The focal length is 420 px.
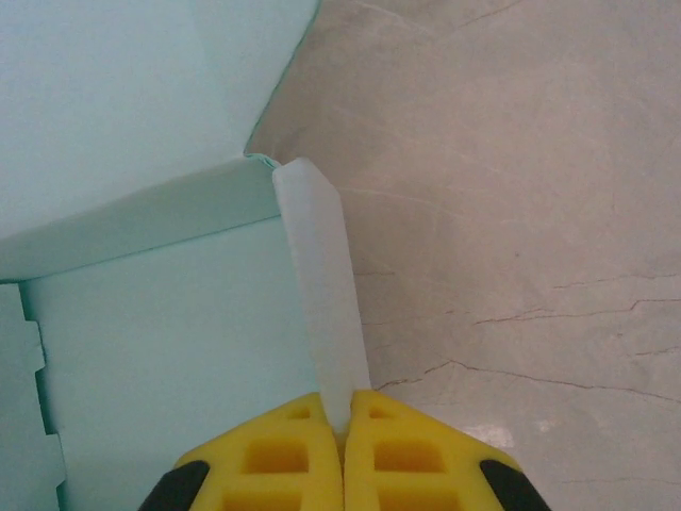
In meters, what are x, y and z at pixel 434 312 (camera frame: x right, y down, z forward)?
(0.034, 0.019, 0.144)

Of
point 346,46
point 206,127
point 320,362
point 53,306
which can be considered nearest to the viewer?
point 320,362

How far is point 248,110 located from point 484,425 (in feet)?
0.427

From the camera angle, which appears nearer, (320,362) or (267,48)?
(320,362)

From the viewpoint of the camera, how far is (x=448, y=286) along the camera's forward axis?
0.143 meters

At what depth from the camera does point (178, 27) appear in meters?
0.125

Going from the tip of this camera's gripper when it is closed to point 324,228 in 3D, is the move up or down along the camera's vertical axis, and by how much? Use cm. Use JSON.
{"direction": "up", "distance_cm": 4.0}

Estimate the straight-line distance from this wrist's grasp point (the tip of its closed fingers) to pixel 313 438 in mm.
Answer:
23

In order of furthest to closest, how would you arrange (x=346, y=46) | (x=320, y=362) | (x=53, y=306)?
(x=53, y=306), (x=346, y=46), (x=320, y=362)

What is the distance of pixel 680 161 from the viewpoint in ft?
0.416

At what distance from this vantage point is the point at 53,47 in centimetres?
13.2

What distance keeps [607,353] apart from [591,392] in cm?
1.4

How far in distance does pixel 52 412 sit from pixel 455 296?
0.533 feet

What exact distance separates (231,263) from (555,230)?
106mm

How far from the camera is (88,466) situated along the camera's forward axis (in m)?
0.163

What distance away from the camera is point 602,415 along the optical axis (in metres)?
0.138

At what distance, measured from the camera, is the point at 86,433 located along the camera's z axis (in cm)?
16.2

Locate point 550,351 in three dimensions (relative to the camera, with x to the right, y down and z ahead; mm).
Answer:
(72, 32, 139)

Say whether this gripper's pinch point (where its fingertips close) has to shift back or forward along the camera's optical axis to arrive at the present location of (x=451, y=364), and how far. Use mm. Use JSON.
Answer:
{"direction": "forward", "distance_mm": 52}

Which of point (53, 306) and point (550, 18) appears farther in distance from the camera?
point (53, 306)

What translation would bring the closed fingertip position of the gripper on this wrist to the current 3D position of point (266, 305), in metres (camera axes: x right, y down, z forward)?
(-0.024, -0.019, 0.043)

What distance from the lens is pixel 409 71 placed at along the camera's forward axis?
0.451ft

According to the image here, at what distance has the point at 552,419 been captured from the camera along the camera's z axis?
0.141m

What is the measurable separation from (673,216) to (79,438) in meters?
0.225

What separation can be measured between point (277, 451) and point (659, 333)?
0.129 m

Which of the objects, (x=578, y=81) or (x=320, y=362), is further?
(x=578, y=81)

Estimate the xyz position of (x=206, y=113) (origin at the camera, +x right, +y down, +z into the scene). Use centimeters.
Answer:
(-3.7, -4.2, 12.1)
